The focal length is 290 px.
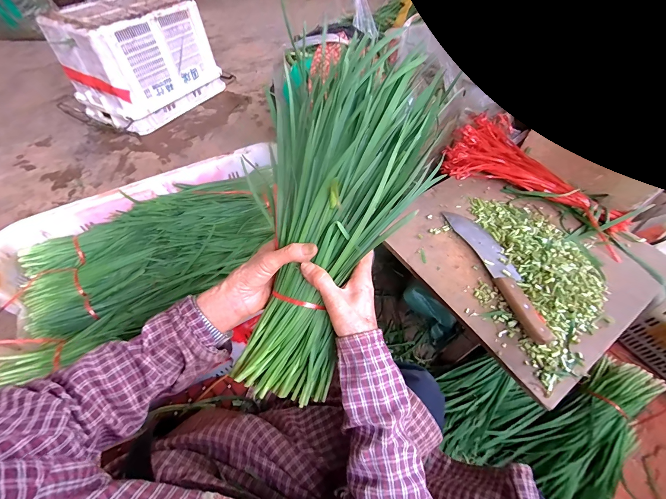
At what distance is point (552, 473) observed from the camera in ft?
1.959

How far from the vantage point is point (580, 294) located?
1.665ft

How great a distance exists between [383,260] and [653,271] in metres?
0.613

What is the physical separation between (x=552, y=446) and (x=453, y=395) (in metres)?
0.208

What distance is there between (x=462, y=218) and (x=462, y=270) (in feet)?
0.435

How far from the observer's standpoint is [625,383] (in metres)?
0.628

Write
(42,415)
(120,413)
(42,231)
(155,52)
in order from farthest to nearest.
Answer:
(155,52)
(42,231)
(120,413)
(42,415)

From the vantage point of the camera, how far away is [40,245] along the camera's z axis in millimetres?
639

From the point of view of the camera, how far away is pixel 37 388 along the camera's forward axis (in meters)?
0.268

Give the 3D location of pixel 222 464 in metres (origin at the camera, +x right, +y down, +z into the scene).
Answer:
(-0.140, 0.273, 0.371)

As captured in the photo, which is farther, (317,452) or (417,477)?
(317,452)

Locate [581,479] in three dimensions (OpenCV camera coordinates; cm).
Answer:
(49.2, 45.6, 57.8)

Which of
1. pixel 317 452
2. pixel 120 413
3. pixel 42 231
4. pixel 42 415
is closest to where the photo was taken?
pixel 42 415

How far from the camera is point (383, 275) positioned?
966 mm

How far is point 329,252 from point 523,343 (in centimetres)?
37.3

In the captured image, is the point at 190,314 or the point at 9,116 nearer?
the point at 190,314

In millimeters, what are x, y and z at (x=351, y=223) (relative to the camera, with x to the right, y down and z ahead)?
(21, -30, 330)

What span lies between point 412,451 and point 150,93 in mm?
1802

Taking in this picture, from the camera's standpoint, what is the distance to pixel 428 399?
0.400 m

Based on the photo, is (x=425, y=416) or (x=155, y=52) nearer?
(x=425, y=416)

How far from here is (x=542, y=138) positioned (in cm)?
67.9

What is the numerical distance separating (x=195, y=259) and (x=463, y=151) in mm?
666

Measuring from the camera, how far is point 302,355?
335 mm
